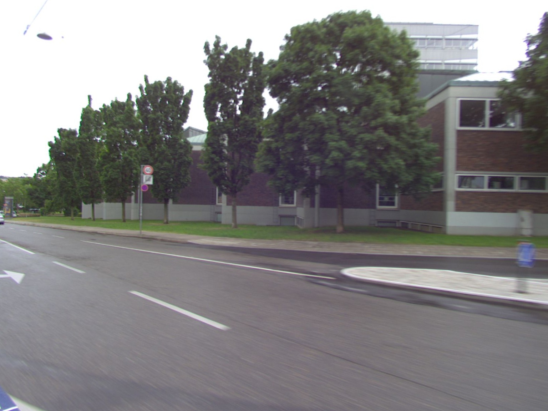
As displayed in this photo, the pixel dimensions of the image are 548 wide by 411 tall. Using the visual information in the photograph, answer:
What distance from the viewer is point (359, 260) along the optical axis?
1174cm

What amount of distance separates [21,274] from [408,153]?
52.6 feet

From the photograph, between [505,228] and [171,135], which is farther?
[171,135]

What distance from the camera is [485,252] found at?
44.1 ft

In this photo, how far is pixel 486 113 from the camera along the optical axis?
22.5m

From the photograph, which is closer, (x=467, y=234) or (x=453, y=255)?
(x=453, y=255)

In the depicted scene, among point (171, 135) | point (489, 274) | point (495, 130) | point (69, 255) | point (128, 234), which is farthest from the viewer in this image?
point (171, 135)

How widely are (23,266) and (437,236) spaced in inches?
678

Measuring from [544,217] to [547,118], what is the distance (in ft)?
20.9

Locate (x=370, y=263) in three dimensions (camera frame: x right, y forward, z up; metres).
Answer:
(2.94, 10.99, -1.71)

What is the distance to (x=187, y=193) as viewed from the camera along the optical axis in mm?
40705

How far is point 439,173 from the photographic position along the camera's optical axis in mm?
17757

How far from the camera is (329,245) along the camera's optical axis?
16197 millimetres

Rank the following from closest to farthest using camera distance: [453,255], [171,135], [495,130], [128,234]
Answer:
[453,255] → [495,130] → [128,234] → [171,135]

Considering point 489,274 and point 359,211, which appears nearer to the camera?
point 489,274

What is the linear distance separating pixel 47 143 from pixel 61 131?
2711 millimetres

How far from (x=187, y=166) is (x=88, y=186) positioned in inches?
914

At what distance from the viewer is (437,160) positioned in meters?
18.2

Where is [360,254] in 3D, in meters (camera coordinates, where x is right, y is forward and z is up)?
(3.31, 13.84, -1.84)

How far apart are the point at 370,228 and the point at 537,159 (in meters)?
10.1

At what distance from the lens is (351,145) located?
17040mm

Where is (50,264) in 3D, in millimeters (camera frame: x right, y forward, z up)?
(-6415, 10026, -1637)

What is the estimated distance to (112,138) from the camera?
38.7m
